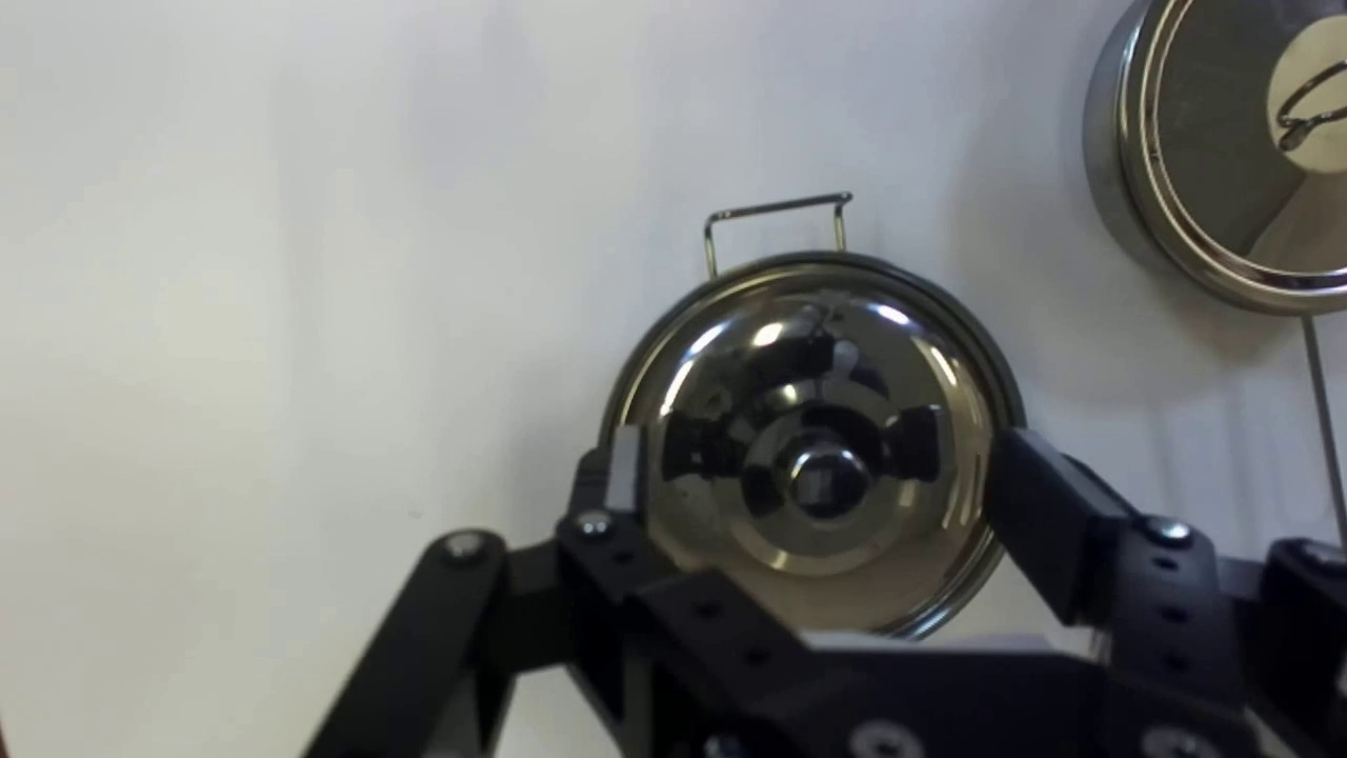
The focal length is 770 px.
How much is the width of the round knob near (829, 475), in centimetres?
1.7 cm.

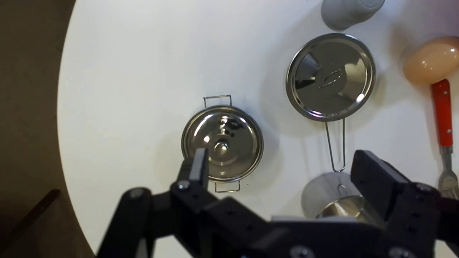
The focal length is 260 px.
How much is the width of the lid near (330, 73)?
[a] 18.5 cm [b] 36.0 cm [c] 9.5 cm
[c] 9.5 cm

